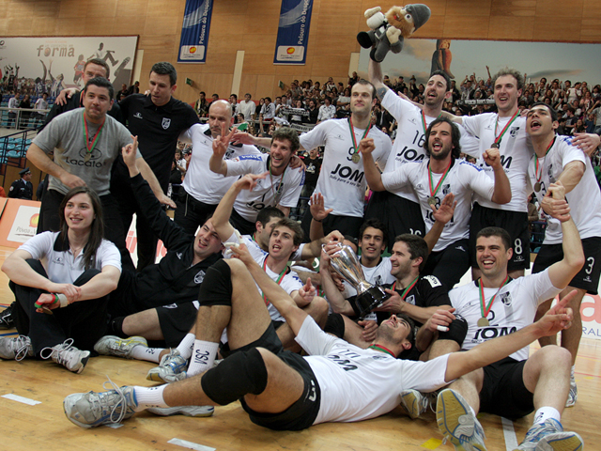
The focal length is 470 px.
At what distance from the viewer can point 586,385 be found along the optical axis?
4.79 meters

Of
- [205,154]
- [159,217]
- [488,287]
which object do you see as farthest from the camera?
[205,154]

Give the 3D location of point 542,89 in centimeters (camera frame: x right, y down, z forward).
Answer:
(794, -446, 1527)

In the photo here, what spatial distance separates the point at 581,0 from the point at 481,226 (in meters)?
15.9

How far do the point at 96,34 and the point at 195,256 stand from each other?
21.9 meters

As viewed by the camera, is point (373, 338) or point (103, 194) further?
point (103, 194)

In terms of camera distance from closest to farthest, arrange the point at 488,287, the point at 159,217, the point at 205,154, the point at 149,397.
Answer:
1. the point at 149,397
2. the point at 488,287
3. the point at 159,217
4. the point at 205,154

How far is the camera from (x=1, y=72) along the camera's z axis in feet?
75.8

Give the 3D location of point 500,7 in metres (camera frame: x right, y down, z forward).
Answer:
(7.24, -7.89, 16.88)

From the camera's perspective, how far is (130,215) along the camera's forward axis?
502cm

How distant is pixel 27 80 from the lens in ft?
73.6

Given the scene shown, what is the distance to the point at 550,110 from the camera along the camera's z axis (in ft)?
13.7

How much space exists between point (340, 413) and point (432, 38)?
17478 mm

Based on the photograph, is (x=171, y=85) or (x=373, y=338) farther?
(x=171, y=85)

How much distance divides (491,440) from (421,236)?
206cm

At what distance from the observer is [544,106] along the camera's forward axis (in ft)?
13.5

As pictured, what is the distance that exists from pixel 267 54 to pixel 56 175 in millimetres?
17305

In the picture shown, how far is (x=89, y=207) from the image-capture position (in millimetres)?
3570

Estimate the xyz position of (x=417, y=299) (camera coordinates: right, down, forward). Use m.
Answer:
(0.97, 0.61, 3.85)

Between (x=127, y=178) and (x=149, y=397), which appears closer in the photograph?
(x=149, y=397)

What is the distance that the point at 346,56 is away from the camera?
18766 mm

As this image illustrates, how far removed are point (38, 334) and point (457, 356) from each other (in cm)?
276

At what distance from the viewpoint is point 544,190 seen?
4.16 metres
